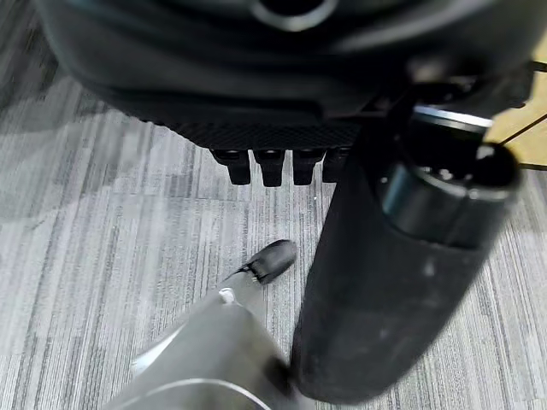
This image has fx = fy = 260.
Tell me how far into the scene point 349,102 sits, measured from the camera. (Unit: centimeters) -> About 5.8 centimeters from the camera.
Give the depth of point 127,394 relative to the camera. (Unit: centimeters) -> I'd say 9.0 centimeters.
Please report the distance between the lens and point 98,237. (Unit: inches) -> Roughly 23.7 inches from the viewpoint.
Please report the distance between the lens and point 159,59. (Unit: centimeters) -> The depth is 5.0 centimeters.
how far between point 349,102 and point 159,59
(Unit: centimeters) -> 4.0 centimeters or so.
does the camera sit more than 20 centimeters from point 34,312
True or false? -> True.
